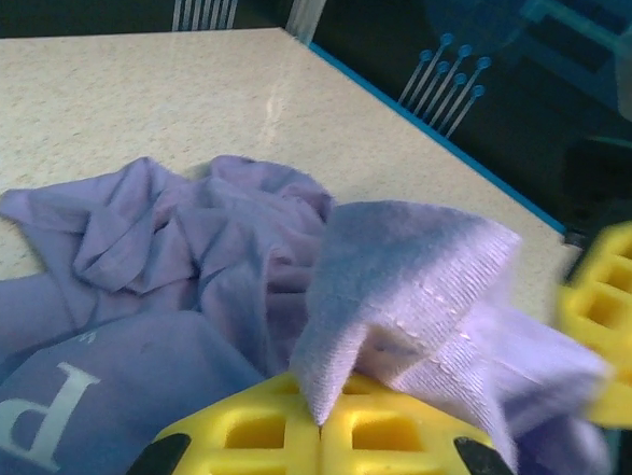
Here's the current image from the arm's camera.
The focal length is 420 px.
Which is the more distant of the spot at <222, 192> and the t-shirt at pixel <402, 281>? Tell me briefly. I think the spot at <222, 192>.
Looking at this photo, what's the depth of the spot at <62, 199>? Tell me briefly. Depth: 32.9 cm.
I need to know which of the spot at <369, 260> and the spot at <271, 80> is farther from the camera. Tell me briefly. The spot at <271, 80> is more distant.
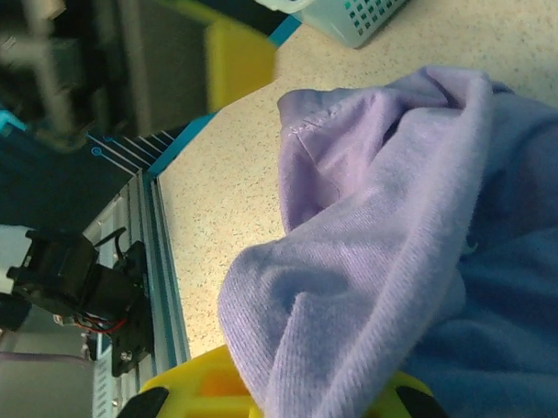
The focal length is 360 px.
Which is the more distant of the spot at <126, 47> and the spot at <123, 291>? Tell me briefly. I think the spot at <123, 291>.
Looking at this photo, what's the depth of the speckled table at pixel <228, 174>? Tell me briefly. Depth: 49.5 cm.
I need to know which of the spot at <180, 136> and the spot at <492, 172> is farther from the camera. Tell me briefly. The spot at <180, 136> is more distant.
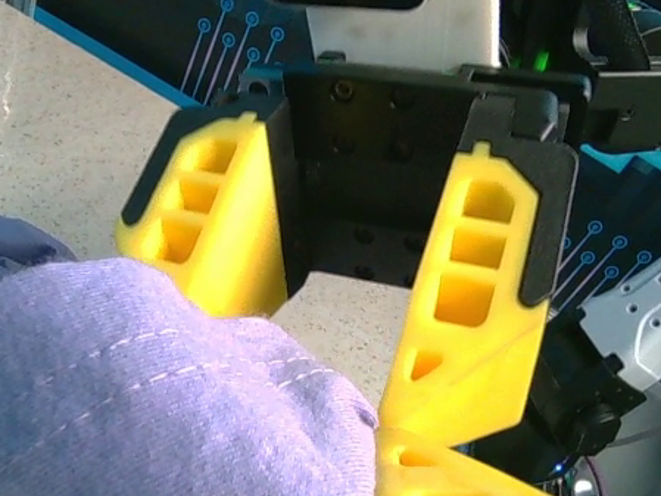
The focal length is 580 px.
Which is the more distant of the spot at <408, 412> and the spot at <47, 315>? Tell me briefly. I think the spot at <408, 412>.
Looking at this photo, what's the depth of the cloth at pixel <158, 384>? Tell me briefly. Depth: 6.2 cm.
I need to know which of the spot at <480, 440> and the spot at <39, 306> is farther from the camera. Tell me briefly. The spot at <480, 440> is more distant.
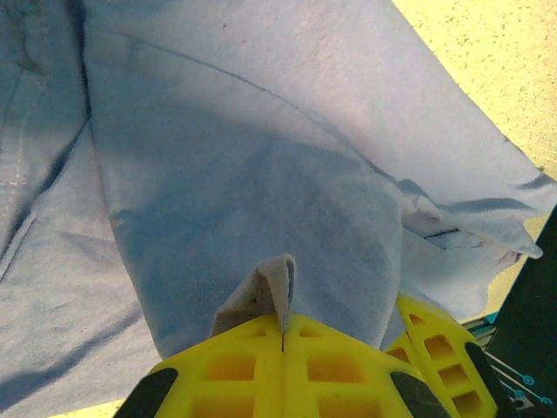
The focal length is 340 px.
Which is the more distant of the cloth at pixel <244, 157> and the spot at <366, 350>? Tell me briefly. I think the cloth at pixel <244, 157>.
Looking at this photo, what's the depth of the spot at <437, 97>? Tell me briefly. Depth: 26.5 cm.
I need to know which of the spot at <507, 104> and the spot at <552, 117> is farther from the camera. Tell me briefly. The spot at <552, 117> is more distant.
